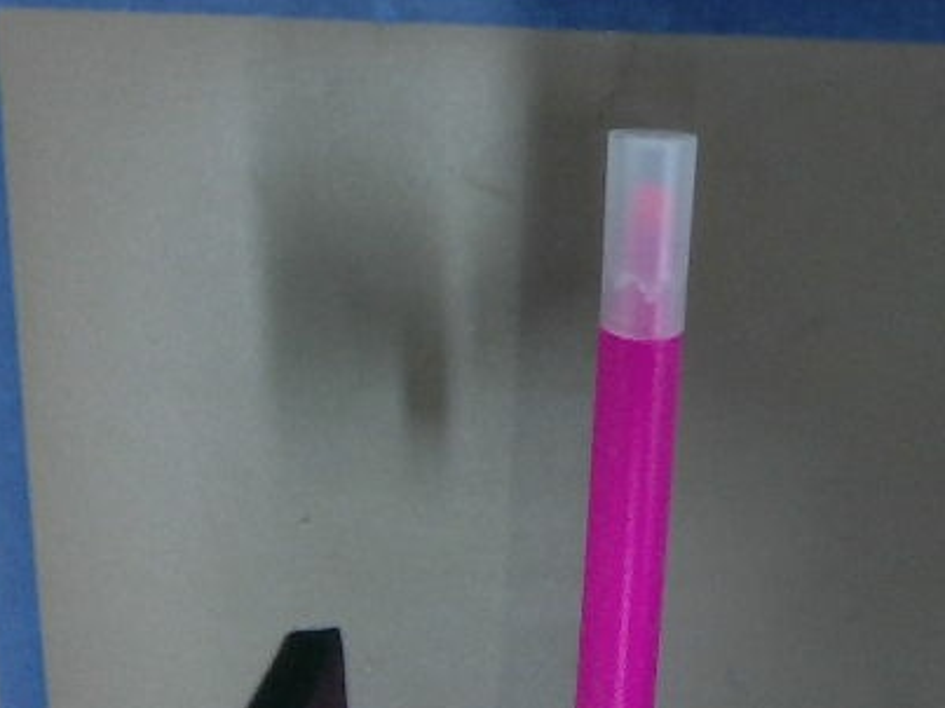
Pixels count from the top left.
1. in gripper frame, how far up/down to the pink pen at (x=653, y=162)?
Up: 7.1 centimetres
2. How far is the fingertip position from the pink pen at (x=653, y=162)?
About 8.1 centimetres
